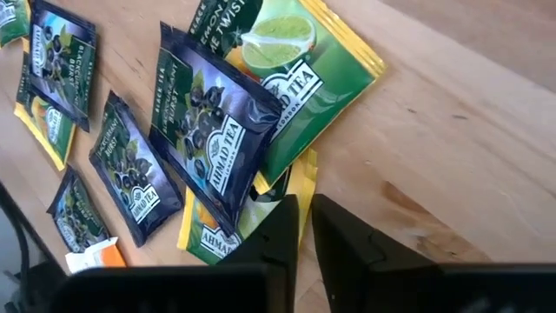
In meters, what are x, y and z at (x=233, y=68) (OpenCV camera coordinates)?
(-0.017, -0.030, 0.096)

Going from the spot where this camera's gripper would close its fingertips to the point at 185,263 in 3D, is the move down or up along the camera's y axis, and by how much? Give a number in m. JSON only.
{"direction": "down", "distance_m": 0.037}

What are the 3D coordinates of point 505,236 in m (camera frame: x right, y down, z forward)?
(0.056, 0.020, 0.070)

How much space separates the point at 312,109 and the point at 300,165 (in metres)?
0.02

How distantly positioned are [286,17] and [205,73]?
0.108ft

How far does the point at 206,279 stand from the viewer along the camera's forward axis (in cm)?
3.5

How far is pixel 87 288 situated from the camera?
0.115 ft

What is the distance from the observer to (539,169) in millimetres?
64

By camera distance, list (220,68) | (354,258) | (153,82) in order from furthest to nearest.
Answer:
(153,82) > (220,68) > (354,258)

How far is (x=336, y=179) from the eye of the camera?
3.56 inches

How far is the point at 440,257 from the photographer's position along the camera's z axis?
80 millimetres

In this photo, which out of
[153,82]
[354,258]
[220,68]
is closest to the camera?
[354,258]

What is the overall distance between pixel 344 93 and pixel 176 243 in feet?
0.38

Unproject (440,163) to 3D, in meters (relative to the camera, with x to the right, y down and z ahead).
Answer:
(0.042, 0.002, 0.074)

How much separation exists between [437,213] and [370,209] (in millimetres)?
18

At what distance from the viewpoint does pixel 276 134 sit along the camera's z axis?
95 millimetres

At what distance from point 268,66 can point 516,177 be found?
74mm

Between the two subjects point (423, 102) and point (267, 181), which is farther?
point (267, 181)

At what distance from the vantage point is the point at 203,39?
0.10m

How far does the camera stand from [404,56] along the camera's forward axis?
0.238 ft

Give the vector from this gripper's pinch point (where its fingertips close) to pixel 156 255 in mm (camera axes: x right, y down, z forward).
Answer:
(-82, 37, 51)

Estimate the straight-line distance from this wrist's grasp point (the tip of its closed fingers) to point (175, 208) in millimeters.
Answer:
68

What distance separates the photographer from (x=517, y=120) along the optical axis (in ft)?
0.21

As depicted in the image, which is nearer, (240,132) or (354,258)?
(354,258)

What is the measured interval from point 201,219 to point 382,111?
0.286 feet

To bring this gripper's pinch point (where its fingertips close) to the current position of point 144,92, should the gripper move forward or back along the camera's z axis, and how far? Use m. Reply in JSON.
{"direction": "forward", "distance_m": 0.022}
